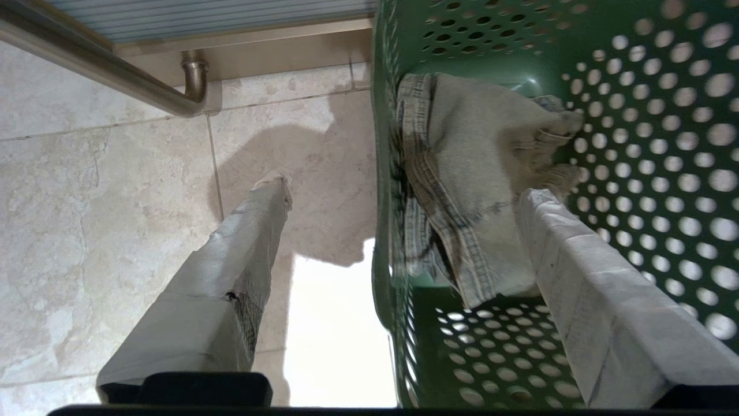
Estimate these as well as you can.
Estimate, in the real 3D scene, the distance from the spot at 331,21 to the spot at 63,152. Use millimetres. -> 433
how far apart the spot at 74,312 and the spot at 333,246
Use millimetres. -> 382
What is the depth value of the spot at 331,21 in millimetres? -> 398
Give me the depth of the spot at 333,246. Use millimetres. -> 534
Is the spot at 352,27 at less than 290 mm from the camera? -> No.
